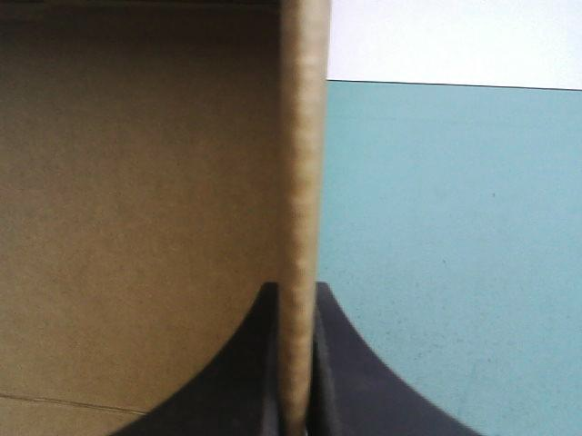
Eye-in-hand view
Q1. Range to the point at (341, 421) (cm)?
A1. The point at (341, 421) sits about 6.3 cm away.

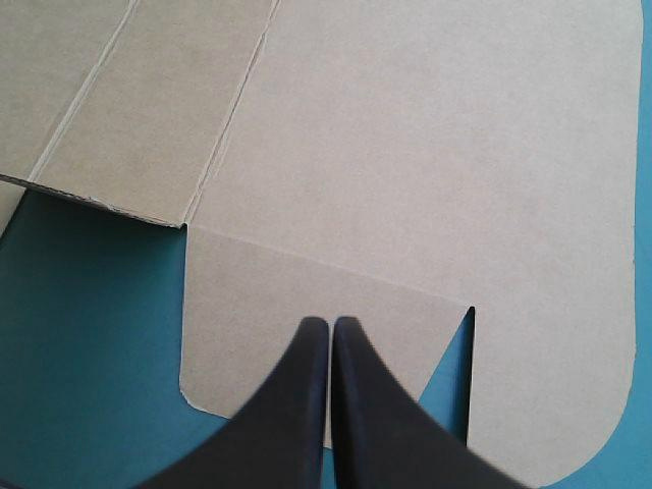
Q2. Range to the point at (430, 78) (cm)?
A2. The point at (430, 78) sits about 37.2 cm away.

